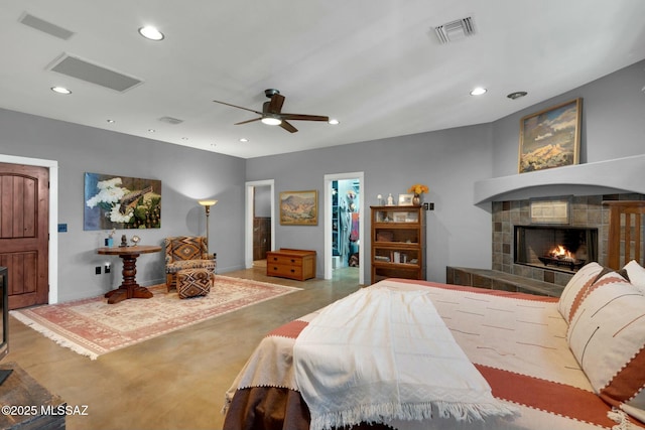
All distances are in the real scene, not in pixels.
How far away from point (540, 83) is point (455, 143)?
5.29 ft

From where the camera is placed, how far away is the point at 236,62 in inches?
107

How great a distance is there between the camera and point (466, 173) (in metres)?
4.66

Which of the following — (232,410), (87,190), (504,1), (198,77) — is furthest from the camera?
(87,190)

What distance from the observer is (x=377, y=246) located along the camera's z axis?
5125 mm

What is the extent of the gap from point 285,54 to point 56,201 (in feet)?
13.6

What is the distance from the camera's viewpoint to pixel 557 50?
253 cm

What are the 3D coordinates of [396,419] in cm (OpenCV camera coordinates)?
(27, 74, 107)

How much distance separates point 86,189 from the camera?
462 centimetres

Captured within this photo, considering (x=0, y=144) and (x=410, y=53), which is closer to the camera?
(x=410, y=53)

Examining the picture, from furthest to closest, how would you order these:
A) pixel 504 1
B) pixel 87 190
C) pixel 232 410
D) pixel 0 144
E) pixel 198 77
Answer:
pixel 87 190, pixel 0 144, pixel 198 77, pixel 504 1, pixel 232 410

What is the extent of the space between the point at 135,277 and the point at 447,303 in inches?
196

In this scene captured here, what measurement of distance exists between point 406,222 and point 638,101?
2.95m

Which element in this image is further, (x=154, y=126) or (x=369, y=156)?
(x=369, y=156)

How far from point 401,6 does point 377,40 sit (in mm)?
401

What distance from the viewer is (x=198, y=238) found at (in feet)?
18.9

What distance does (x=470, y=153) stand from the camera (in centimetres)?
462

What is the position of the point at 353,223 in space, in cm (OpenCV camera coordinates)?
(83, 22, 794)

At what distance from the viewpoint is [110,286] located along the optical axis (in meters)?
4.90

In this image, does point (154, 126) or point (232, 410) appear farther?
point (154, 126)

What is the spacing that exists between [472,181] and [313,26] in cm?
352

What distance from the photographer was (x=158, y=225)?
5512 mm

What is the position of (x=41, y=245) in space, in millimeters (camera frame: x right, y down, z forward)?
(-4010, 432, 4211)
